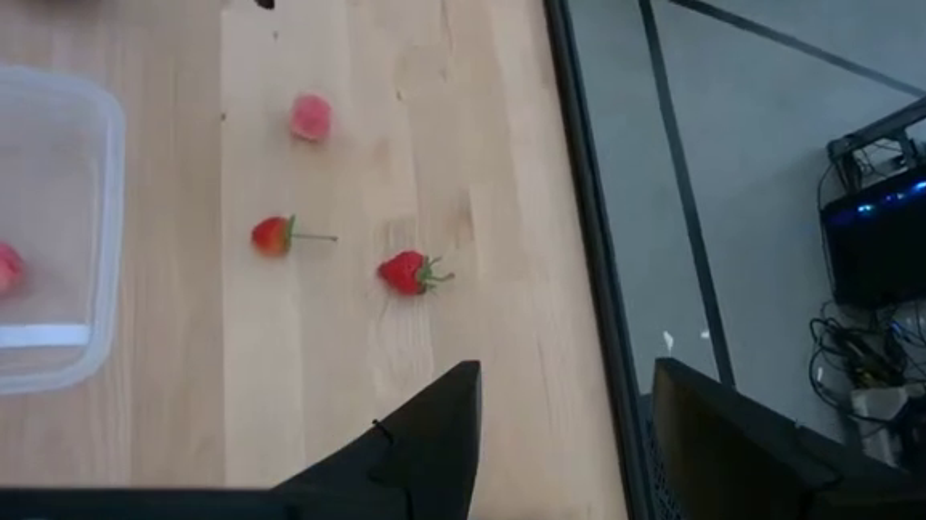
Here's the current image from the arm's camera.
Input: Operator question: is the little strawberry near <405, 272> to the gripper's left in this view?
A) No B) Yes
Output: B) Yes
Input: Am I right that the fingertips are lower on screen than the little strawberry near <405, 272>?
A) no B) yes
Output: B) yes
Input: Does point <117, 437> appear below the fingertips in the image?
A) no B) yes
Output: B) yes
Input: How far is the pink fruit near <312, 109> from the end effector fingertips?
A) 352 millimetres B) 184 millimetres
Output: A) 352 millimetres
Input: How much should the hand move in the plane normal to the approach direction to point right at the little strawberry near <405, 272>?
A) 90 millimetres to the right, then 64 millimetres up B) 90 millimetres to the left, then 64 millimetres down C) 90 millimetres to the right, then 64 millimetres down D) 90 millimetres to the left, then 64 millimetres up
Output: B) 90 millimetres to the left, then 64 millimetres down
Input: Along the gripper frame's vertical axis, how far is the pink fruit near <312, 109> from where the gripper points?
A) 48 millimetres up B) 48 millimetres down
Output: A) 48 millimetres up
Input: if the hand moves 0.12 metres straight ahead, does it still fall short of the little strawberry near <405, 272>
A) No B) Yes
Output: B) Yes
